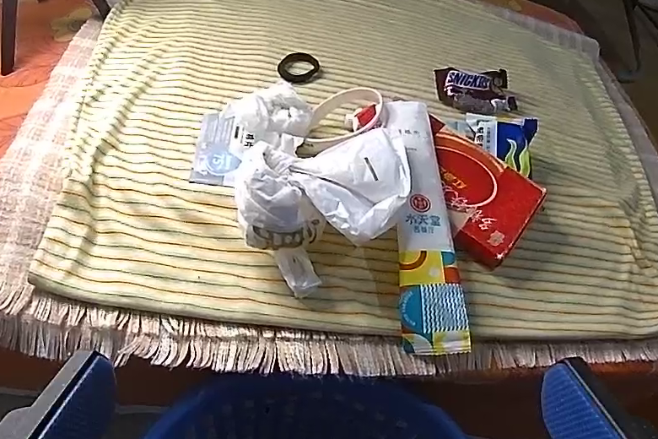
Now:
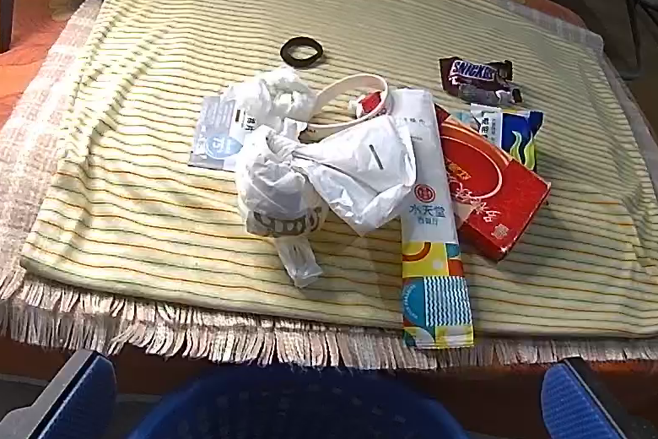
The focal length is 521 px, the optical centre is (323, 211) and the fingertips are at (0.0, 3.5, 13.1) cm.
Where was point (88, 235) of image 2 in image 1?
[93, 251]
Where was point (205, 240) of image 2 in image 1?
[206, 254]
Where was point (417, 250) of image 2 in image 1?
[414, 258]
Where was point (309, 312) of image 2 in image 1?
[309, 322]
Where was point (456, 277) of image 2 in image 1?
[452, 284]
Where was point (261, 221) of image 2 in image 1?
[260, 234]
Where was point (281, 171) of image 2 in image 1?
[278, 186]
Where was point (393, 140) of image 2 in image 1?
[387, 152]
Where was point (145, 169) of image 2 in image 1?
[147, 186]
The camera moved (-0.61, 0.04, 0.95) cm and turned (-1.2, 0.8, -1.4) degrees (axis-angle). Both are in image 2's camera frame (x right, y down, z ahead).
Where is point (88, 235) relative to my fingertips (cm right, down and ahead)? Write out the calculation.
Same point in image 1: (93, 251)
Lens distortion: too large to triangulate
Depth by eye ~ 30.2 cm
Right of the camera ~ -14.8 cm
Down from the camera ~ 1.5 cm
Offset = (right, down, depth) - fingertips = (-14.8, 1.5, 30.2) - (0.0, 3.5, 13.1) = (-14.8, -2.0, 17.1) cm
Between the fingers? no
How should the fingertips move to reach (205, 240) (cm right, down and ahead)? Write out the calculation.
Same point in image 1: (206, 254)
Lens distortion: small
Without the rotation = (206, 254) rotated by (1.2, -0.8, 1.4) degrees = (198, 240)
Shift in x = 198 - 205 = -7 px, too small to triangulate
Depth by eye ~ 31.9 cm
Right of the camera ~ -7.4 cm
Down from the camera ~ 1.8 cm
Offset = (right, down, depth) - fingertips = (-7.4, 1.8, 31.9) - (0.0, 3.5, 13.1) = (-7.4, -1.7, 18.8) cm
Between the fingers? no
